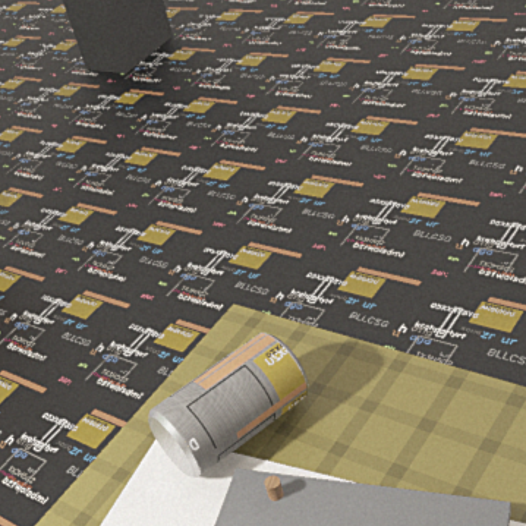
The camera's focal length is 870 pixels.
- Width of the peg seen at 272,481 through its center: 0.012 m
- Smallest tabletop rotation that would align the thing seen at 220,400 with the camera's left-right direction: 40°
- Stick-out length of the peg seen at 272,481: 0.016 m
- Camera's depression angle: 37°
